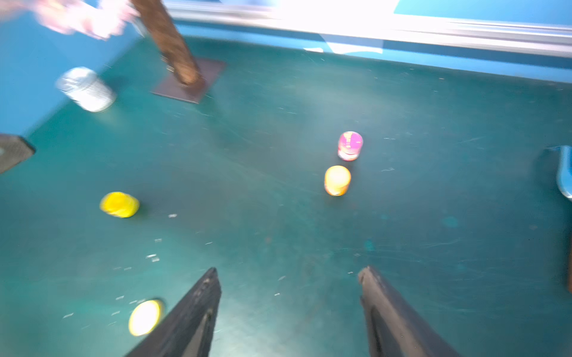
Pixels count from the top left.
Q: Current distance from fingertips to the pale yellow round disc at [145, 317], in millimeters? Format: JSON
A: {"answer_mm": 284}
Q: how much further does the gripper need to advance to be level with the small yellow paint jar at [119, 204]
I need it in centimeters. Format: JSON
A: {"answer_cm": 20.1}
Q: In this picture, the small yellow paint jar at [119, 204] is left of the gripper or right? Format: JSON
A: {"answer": "left"}
